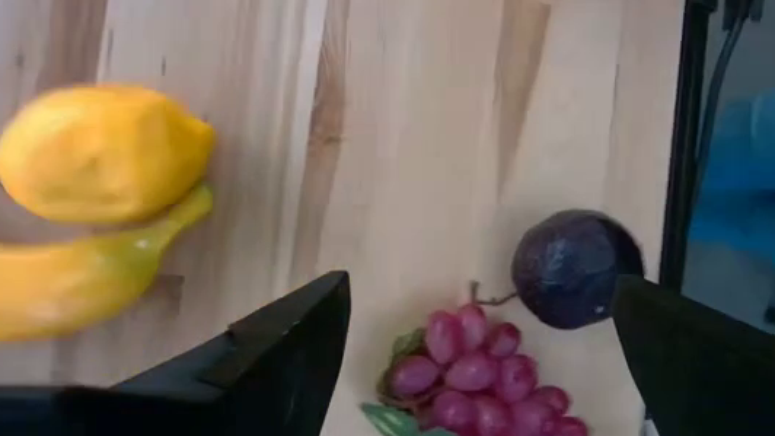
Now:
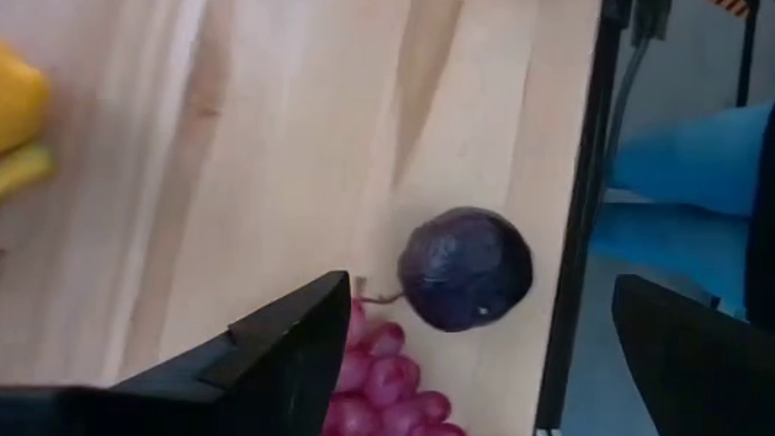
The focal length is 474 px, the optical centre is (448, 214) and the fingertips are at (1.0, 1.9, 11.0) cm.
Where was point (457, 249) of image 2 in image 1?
[572, 253]
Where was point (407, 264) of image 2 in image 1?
[521, 268]
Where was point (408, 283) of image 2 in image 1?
[523, 286]
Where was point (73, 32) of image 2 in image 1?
[219, 81]
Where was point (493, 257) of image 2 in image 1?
[607, 258]
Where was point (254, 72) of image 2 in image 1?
[368, 95]
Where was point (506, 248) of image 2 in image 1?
[619, 250]
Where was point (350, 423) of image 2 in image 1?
[484, 419]
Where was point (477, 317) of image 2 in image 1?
[592, 315]
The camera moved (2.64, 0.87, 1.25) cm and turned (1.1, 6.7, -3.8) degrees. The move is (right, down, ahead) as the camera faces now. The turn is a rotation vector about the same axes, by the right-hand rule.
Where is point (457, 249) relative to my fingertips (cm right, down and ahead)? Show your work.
Same point in image 1: (572, 253)
Lens distortion: small
Corrected for the turn = (572, 253) rotated by (-1.1, -6.7, 3.8) degrees = (511, 267)
Disparity in x = 511 − 457 = 54 px
Pixels from centre = 511 − 448 = 63 px
Depth = (focal length × move right − pixels from centre × move ahead) / disparity = (474 × 2.64 − 63 × 1.25) / 54 = (1251.36 − 78.75) / 54 = 1172.61 / 54 = 21.7 cm
Right of the camera = (x − centre x) × depth / focal length = (457 − 448) × 21.7 / 474 = 0.4 cm
Down from the camera = (y − centre y) × depth / focal length = (249 − 214) × 21.7 / 474 = 1.6 cm
Offset = (right, down, depth) − fingertips = (0.4, 1.6, 21.7) − (1.0, 1.9, 11.0) = (-0.6, -0.3, 10.7) cm
Is that point where the fingertips would close? no
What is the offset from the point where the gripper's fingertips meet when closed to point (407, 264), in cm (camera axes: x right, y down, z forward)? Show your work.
Same point in image 1: (521, 268)
Lens distortion: small
Corrected for the turn = (521, 268) rotated by (-1.1, -6.7, 3.8) degrees = (461, 279)
Disparity in x = 461 − 407 = 54 px
Pixels from centre = 461 − 448 = 13 px
Depth = (focal length × move right − pixels from centre × move ahead) / disparity = (474 × 2.64 − 13 × 1.25) / 54 = (1251.36 − 16.25) / 54 = 1235.11 / 54 = 22.9 cm
Right of the camera = (x − centre x) × depth / focal length = (407 − 448) × 22.9 / 474 = -2.0 cm
Down from the camera = (y − centre y) × depth / focal length = (264 − 214) × 22.9 / 474 = 2.4 cm
Offset = (right, down, depth) − fingertips = (-2.0, 2.4, 22.9) − (1.0, 1.9, 11.0) = (-3.0, 0.5, 11.9) cm
Is that point where the fingertips would close? no
